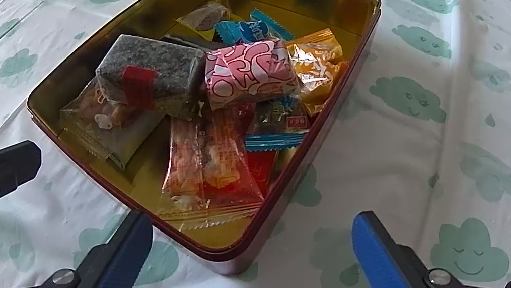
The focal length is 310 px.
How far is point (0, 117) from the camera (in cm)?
22.9
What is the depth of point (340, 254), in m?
0.160
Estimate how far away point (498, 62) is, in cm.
25.6
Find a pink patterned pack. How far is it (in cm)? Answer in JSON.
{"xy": [251, 70], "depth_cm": 16.3}
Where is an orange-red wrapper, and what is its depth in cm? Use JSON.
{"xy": [206, 163], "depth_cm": 16.1}
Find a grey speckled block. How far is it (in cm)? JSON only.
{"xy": [151, 72], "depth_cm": 16.1}
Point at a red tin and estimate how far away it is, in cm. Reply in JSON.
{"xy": [116, 22], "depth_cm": 21.8}
